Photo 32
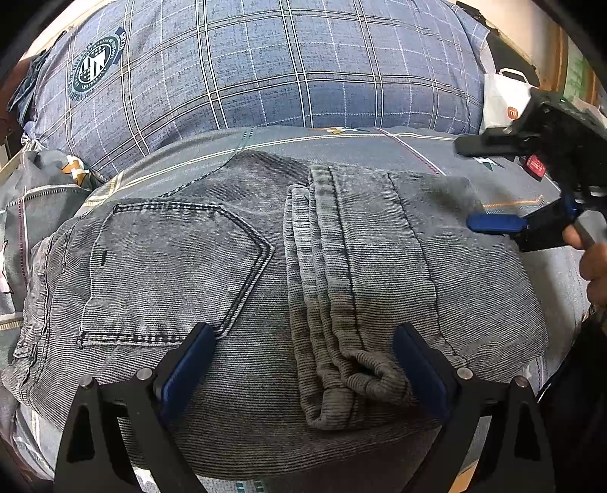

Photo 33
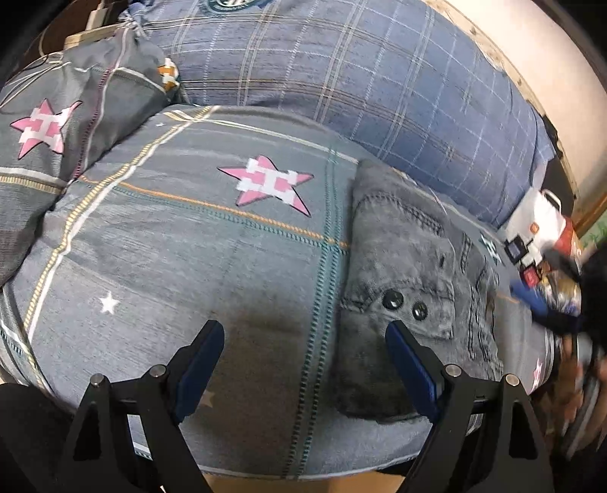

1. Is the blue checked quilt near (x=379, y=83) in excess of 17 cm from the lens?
yes
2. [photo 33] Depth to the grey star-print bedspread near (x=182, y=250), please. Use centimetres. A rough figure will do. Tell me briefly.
17 cm, roughly.
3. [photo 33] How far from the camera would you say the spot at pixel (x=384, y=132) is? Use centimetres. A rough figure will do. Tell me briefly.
Close to 42 cm.
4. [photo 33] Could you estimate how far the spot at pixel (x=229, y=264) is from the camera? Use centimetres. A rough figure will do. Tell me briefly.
17 cm or so.
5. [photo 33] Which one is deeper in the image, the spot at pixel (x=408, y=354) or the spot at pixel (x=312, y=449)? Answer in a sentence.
My answer is the spot at pixel (x=312, y=449).
